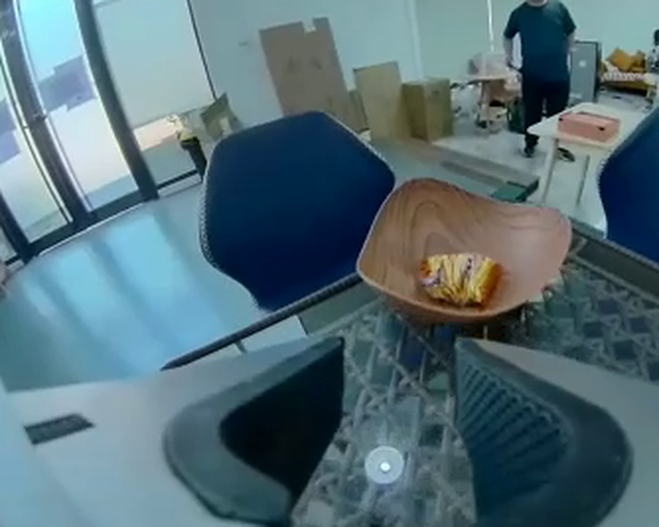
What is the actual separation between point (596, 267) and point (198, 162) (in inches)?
122.26

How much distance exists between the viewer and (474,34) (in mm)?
3094

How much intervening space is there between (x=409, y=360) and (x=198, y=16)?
10.658 ft

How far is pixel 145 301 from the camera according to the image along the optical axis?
1.894 m

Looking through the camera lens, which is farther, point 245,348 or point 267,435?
point 245,348

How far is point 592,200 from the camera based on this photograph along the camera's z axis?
166.2 cm

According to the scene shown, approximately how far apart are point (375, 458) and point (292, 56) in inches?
119.30

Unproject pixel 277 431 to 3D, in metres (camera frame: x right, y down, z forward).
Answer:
(-0.016, 0.049, 0.086)

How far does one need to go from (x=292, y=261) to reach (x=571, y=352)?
1.965ft

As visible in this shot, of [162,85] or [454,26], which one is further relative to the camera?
[454,26]

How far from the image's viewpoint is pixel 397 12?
262.6 centimetres

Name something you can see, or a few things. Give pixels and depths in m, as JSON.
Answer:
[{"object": "small silver disc", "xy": [385, 464], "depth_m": 0.254}, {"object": "bowl", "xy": [462, 241], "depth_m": 0.398}]

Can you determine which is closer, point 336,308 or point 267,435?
point 267,435

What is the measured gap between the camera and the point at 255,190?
645 mm

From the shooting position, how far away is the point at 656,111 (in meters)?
0.317

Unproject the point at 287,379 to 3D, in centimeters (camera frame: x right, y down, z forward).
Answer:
(-1.3, 3.3, 8.6)

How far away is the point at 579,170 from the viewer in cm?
198.2

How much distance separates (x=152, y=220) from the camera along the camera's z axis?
277.3cm
